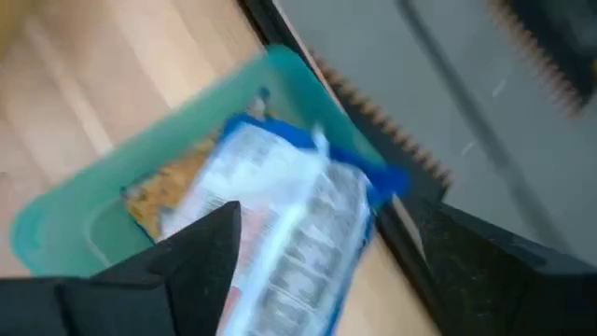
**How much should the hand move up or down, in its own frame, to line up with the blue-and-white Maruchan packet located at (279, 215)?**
2.6 centimetres down.

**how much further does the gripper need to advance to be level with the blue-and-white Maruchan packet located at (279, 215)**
4.9 centimetres.

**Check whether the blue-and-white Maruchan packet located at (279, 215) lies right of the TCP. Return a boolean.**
False

